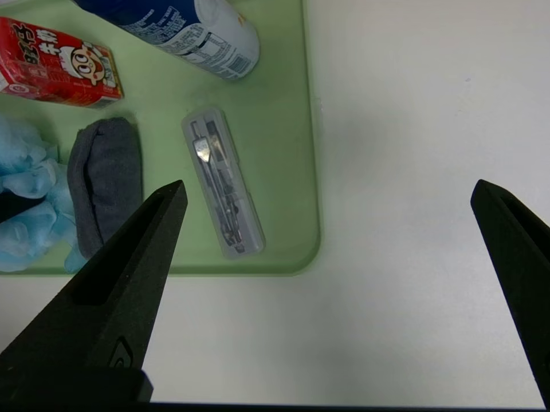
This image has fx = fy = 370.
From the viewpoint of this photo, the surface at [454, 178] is 26.7 centimeters away.
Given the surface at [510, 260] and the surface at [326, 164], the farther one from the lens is the surface at [326, 164].
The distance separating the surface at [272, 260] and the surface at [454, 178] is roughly 15.7 centimeters.
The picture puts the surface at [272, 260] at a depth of 31.6 centimeters.
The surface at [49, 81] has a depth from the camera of 28.6 centimeters.
